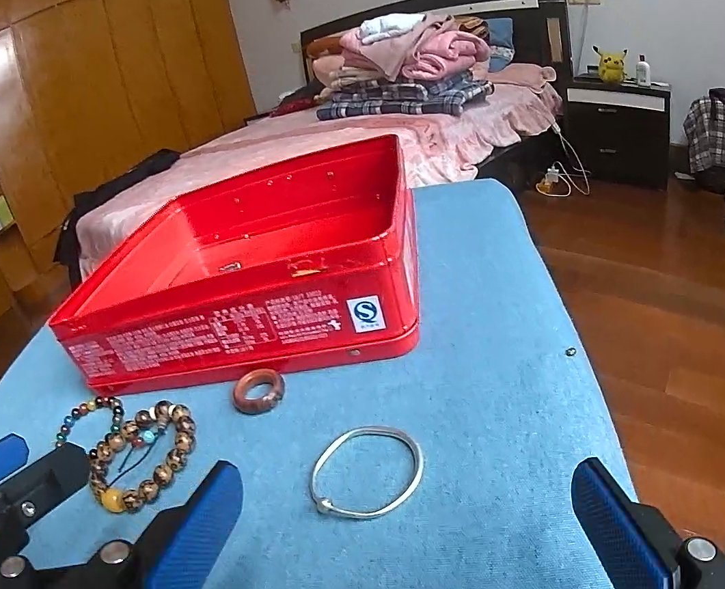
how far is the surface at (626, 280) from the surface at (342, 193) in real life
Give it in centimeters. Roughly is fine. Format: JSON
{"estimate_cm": 100}

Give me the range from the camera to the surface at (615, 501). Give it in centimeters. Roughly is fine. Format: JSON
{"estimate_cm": 7}

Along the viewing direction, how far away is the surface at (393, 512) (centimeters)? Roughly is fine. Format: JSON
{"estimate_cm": 14}

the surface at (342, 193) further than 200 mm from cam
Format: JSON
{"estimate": true}

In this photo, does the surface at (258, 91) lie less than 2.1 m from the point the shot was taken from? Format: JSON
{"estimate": false}

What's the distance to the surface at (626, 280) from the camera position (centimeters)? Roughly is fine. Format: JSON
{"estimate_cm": 103}

